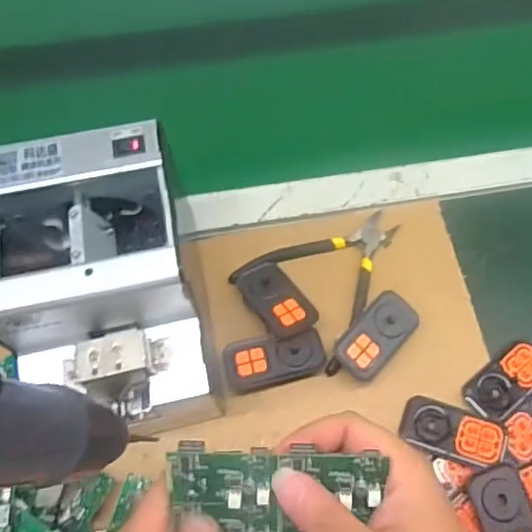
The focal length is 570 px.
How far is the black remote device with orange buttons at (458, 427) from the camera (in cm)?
42.4
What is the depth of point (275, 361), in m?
0.44
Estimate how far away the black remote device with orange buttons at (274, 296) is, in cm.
46.8
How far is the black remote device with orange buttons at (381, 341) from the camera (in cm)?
45.3
